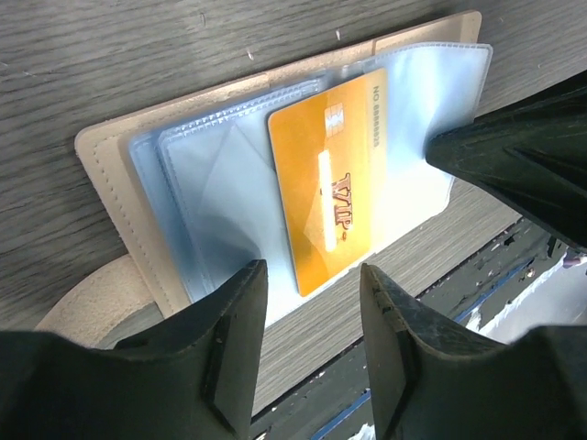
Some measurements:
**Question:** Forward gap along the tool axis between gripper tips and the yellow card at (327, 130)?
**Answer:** 3.2cm.

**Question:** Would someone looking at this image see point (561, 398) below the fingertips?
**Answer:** Yes.

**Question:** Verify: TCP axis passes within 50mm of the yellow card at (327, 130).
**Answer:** Yes.

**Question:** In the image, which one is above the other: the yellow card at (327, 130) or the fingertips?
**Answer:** The yellow card at (327, 130).

